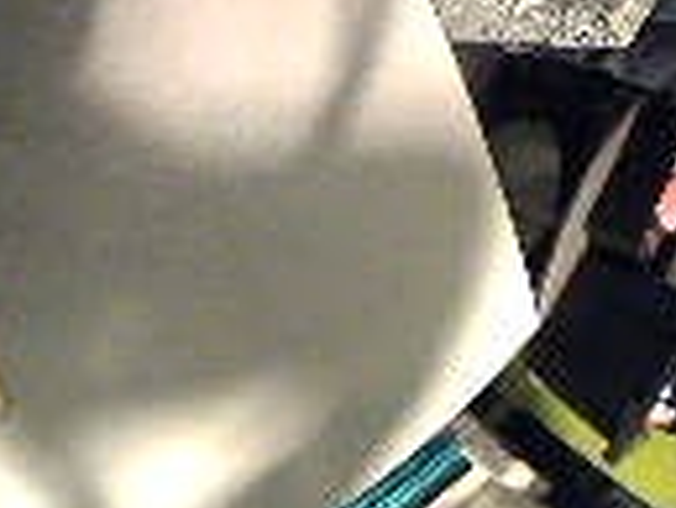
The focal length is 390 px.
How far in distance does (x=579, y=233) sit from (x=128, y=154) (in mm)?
932

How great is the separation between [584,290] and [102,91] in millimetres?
972

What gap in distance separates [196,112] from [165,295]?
5.3 cm

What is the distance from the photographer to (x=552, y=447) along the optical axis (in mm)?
1729

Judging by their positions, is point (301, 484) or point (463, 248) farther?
point (301, 484)

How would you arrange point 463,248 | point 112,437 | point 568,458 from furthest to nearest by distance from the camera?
point 568,458 → point 463,248 → point 112,437

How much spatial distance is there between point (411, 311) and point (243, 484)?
0.107 m

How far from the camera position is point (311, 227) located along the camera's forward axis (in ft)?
0.398

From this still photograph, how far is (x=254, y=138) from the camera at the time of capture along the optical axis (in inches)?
3.93

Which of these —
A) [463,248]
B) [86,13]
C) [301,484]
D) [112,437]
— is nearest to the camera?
[86,13]

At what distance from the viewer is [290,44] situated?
0.301 feet

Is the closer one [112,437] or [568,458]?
[112,437]

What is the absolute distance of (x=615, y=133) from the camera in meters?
0.755

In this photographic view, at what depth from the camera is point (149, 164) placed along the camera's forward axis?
0.297 ft

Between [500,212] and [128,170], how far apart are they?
0.143 metres

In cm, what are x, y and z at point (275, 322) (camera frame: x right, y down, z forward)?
(-2.0, 2.3, 13.2)

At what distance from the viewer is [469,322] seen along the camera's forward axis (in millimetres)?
188

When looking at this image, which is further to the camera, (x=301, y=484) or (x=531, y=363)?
(x=531, y=363)

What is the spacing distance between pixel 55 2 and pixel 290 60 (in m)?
0.061

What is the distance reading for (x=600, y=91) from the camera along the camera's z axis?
50.82 inches

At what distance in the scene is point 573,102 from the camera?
1348mm

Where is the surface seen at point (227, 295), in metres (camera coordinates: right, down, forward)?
(-0.033, 0.014, 0.119)

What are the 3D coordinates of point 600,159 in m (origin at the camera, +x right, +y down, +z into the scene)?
(0.585, -0.174, 0.759)
